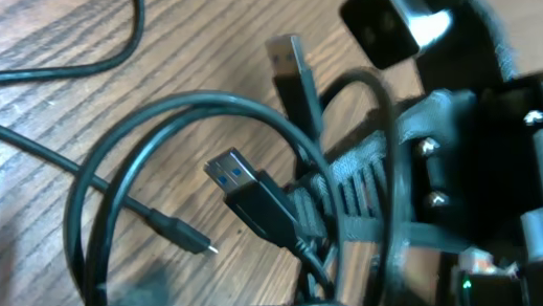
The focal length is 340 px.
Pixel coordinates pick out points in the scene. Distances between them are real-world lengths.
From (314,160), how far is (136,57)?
10.9 cm

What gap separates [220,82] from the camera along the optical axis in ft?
0.716

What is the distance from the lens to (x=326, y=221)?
0.128 metres

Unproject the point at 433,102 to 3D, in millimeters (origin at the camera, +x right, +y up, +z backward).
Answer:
(63, 20, -131)

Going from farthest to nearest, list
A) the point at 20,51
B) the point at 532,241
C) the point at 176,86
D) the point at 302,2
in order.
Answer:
the point at 302,2
the point at 176,86
the point at 20,51
the point at 532,241

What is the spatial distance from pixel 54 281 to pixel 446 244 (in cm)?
15.3

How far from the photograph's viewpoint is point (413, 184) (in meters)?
0.135

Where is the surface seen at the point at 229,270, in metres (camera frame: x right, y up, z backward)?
(-0.024, -0.068, -0.196)

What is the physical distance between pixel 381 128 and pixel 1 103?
0.145m

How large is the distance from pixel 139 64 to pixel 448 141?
0.150 m

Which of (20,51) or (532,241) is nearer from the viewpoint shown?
(532,241)

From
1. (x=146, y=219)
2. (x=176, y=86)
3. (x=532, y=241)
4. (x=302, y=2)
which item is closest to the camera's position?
(x=532, y=241)

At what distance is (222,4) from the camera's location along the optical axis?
0.763 ft

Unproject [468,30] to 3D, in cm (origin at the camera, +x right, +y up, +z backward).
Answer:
(8.5, 5.3, -14.6)

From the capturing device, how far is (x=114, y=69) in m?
0.165

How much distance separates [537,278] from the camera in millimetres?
376

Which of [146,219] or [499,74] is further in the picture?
[146,219]

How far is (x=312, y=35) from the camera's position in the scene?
322 millimetres

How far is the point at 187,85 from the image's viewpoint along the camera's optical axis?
0.198 meters

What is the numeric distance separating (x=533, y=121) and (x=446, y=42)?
0.187 ft

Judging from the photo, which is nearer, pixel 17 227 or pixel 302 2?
pixel 17 227

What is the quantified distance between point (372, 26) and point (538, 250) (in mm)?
115

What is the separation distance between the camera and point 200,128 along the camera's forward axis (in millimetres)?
199
